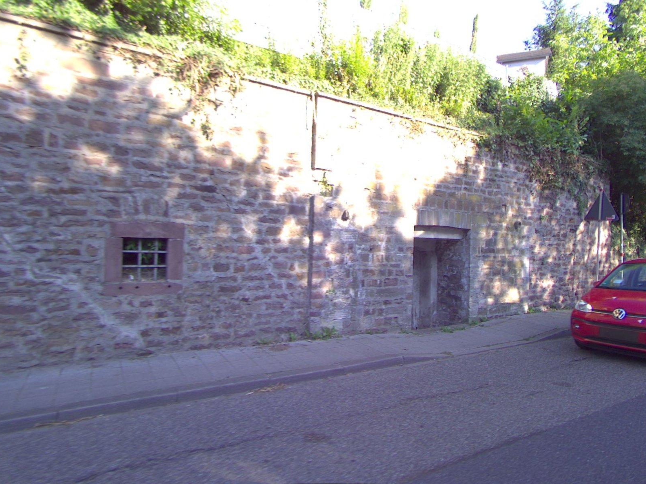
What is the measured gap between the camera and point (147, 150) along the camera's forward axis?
517 centimetres

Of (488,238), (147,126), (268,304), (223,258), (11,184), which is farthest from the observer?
(488,238)

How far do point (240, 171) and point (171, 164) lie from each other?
0.94 metres

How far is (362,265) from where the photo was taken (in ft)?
22.7

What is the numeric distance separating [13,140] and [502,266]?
28.9ft

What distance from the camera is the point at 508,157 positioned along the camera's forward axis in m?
8.92

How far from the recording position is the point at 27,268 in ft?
15.1

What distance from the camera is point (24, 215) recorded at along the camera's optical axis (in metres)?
4.57

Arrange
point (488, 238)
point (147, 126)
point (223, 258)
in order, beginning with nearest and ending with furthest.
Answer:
point (147, 126), point (223, 258), point (488, 238)

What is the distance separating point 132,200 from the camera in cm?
513

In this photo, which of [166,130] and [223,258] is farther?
[223,258]

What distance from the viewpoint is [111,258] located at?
5056mm

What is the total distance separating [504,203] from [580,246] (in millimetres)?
3486

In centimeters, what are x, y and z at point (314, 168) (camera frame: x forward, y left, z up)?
(642, 13, 113)

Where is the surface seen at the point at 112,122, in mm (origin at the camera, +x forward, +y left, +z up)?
(4989, 2597, 1413)

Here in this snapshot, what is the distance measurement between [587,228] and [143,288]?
11045 millimetres

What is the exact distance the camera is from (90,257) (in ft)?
16.1

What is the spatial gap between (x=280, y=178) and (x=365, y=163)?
1.66 meters

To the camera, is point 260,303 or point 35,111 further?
point 260,303

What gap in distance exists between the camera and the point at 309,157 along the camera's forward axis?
635cm

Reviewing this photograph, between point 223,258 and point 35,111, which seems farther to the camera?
point 223,258

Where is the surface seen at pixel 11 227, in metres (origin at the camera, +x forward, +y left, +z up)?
(4.52, 3.46, 0.16)

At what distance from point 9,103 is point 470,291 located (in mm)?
7980
